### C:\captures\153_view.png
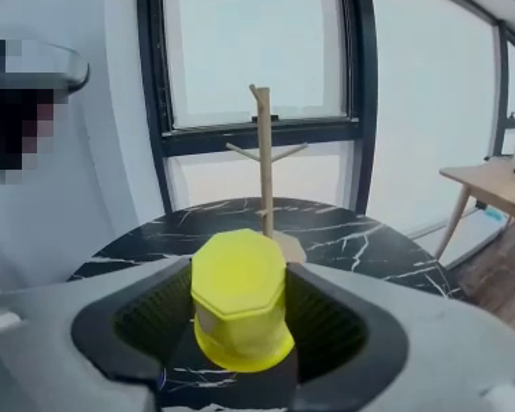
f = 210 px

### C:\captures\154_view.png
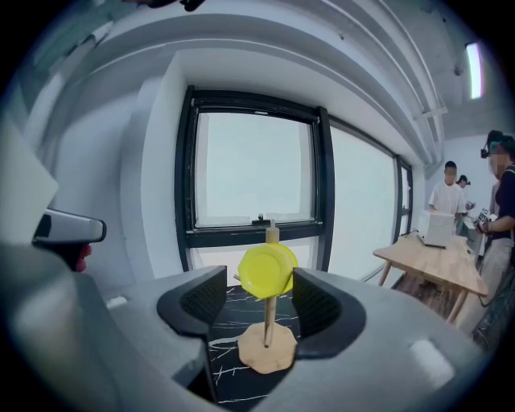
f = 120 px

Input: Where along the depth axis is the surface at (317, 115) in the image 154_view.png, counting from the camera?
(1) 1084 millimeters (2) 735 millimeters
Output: 2
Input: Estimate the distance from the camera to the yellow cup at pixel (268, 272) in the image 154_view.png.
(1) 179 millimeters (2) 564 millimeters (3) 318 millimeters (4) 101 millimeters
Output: 4
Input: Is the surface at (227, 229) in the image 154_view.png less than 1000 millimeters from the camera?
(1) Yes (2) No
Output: 1
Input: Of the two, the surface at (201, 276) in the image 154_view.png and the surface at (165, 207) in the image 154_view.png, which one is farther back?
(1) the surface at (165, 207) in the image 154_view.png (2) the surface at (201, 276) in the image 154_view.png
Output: 1
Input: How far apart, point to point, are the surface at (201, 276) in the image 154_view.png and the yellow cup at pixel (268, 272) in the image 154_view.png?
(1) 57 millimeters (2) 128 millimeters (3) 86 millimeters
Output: 1
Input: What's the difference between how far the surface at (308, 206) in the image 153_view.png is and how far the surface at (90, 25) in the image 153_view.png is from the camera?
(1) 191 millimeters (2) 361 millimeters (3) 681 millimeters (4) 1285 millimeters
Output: 2
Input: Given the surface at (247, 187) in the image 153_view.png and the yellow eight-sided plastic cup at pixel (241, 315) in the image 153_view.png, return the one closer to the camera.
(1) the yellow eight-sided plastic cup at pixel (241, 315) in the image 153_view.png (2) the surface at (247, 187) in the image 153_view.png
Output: 1
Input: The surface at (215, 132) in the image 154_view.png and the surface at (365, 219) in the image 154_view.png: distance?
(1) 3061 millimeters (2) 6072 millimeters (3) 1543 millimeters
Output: 3
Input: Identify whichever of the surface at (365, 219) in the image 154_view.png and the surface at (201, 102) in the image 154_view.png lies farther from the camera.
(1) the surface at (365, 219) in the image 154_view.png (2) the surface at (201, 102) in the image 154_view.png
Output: 1
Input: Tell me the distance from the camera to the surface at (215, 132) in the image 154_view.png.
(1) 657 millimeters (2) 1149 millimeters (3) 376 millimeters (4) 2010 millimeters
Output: 1
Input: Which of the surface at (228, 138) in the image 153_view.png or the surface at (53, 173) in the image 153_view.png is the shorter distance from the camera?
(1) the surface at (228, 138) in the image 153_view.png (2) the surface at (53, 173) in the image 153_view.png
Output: 2
